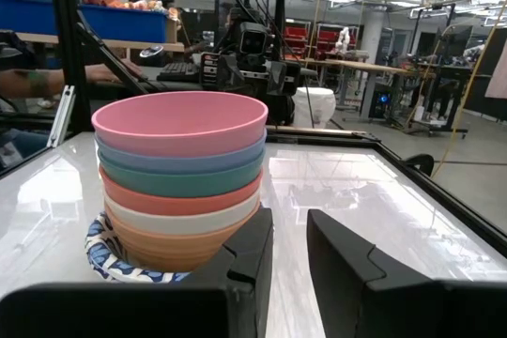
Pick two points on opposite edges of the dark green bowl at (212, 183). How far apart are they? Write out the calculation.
True size ≈ 12.1 cm
Edge pixels: (107, 174), (257, 174)
Size in pixels = 257 − 107 = 150 px
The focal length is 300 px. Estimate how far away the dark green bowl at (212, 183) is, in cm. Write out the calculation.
Distance from the camera = focal length × true size / size in pixels = 300 × 12.1 / 150 = 24.2 cm
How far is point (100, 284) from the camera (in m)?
0.04
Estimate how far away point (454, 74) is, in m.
4.24
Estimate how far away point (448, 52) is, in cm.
423.8
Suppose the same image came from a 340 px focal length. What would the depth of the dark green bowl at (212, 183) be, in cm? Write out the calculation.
Distance from the camera = focal length × true size / size in pixels = 340 × 12.1 / 150 = 27.4 cm
